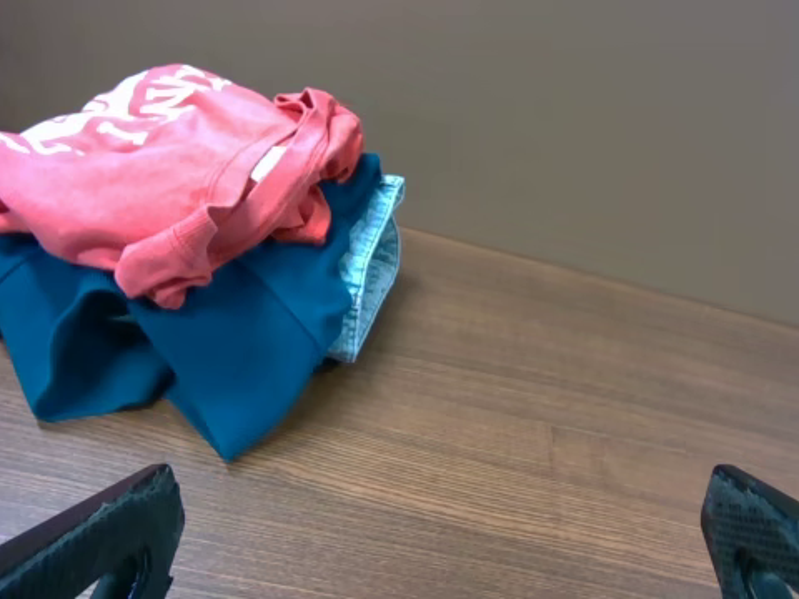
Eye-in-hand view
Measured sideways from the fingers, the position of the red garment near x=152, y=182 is 6.1 in left.
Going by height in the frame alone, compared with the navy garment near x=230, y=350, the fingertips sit lower.
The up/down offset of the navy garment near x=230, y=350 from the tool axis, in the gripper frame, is 3.2 in down.
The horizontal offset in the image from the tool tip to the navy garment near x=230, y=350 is 4.6 in left.
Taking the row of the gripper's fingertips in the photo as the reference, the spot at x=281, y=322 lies above it.
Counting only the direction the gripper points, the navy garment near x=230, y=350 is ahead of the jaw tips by 7.1 in.
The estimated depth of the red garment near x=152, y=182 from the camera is 11.1 in.
